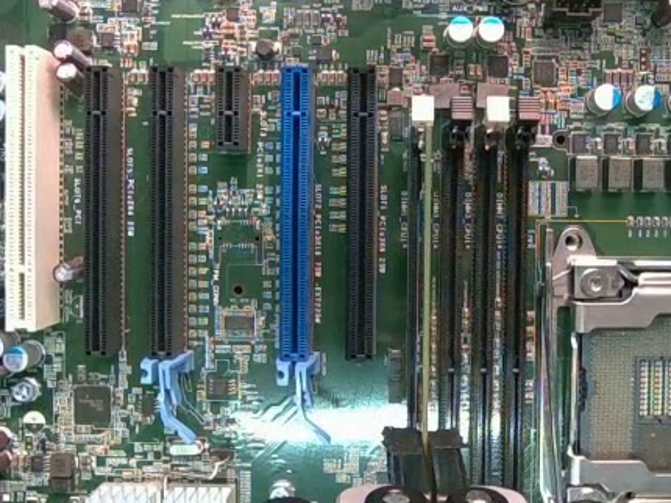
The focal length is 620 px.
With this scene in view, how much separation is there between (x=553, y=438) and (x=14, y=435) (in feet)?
0.577

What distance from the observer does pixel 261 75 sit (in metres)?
0.198

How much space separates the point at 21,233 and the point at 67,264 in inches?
0.64

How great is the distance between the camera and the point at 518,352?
7.69 inches

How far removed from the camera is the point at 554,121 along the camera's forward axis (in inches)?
7.48

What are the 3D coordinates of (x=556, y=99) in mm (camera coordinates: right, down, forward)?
(71, -49, 189)

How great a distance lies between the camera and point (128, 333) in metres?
0.208

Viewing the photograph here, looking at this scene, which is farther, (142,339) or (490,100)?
(142,339)

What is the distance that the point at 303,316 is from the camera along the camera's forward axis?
19.6 cm

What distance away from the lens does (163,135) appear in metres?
0.200

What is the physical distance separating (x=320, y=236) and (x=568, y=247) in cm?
8.0

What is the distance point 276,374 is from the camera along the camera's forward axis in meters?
0.205

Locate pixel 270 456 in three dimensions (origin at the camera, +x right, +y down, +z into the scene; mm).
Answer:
(-21, 67, 207)

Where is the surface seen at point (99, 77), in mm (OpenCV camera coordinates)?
(-73, -54, 195)

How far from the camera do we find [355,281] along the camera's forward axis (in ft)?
0.647

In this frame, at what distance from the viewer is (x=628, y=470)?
19.1 centimetres

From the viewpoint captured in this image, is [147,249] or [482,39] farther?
[147,249]

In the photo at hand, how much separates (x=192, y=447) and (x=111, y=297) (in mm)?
55

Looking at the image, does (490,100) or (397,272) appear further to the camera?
(397,272)

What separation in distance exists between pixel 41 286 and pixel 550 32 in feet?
0.587

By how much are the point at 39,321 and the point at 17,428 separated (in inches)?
1.66
